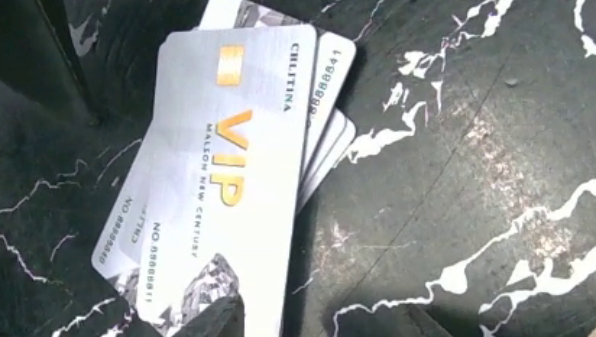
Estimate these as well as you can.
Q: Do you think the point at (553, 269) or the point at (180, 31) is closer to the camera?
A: the point at (553, 269)
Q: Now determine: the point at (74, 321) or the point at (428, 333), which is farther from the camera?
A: the point at (74, 321)
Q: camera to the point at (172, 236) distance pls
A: 18.7 centimetres
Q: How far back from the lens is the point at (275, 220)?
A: 16.7 centimetres
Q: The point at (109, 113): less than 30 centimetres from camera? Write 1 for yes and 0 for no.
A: 1
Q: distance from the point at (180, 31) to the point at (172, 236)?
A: 6.4 centimetres
